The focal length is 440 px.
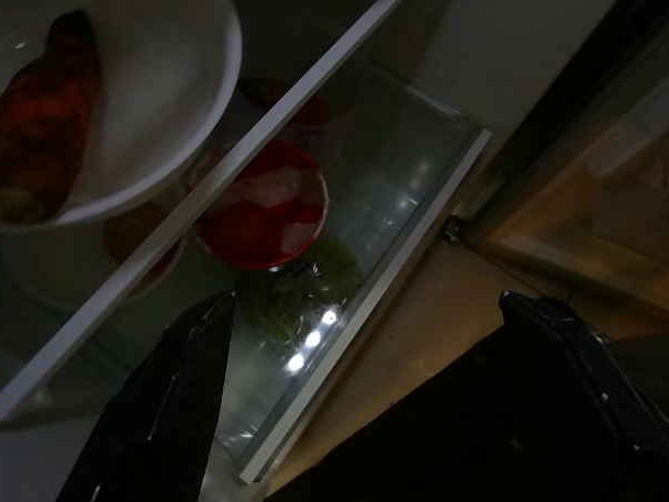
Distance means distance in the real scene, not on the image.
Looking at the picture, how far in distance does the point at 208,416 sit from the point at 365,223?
0.425 m

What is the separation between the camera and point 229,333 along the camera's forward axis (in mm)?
100

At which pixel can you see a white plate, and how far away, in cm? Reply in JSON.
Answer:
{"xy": [107, 111], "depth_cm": 20.0}

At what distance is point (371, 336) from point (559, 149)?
0.428 metres

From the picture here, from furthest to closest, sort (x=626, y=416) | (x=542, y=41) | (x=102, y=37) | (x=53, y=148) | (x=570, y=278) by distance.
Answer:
(x=570, y=278), (x=542, y=41), (x=102, y=37), (x=53, y=148), (x=626, y=416)

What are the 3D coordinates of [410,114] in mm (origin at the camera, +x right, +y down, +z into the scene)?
(93, -167, 539)

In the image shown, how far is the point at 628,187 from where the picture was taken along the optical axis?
0.470 m

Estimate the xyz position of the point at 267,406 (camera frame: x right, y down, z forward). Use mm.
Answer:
(-64, 148, 416)

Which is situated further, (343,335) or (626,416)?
(343,335)

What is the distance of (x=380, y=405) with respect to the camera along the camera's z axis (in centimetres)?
73.0

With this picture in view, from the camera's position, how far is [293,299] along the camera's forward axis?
463 mm

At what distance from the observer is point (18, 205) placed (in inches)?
5.80

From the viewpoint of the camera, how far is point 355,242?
0.489m

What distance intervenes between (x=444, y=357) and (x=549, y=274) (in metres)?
0.253

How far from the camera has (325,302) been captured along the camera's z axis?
0.453 metres

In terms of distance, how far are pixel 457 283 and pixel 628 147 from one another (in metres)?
0.433

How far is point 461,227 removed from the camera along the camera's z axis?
839 millimetres

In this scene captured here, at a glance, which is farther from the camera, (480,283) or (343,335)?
(480,283)
